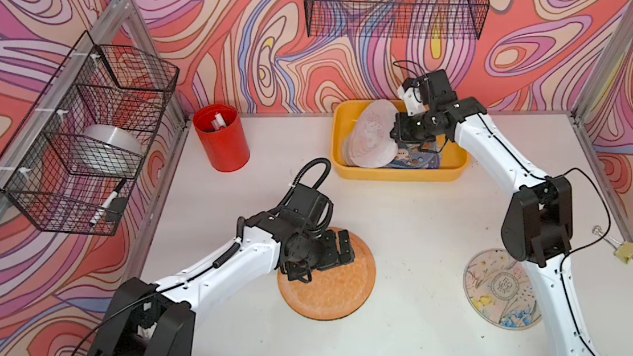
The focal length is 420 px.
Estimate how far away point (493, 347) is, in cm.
83.3
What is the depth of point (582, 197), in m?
0.633
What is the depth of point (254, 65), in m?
1.136
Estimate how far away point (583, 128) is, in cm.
125.7
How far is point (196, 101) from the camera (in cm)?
122.3
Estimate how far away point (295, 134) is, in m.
1.246
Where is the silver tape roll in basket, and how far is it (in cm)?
(113, 151), 71.3 cm
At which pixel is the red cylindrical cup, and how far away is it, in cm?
(221, 133), 101.1 cm
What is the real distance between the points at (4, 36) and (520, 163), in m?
0.837
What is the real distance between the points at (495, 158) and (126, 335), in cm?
56.1
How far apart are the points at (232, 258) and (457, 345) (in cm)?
51.9
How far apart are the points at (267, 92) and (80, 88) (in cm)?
50.2
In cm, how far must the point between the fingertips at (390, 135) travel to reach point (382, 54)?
25.0
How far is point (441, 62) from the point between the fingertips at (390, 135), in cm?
28.6
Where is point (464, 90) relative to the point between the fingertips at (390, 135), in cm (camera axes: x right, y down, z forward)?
22.8, -14.1, 19.7
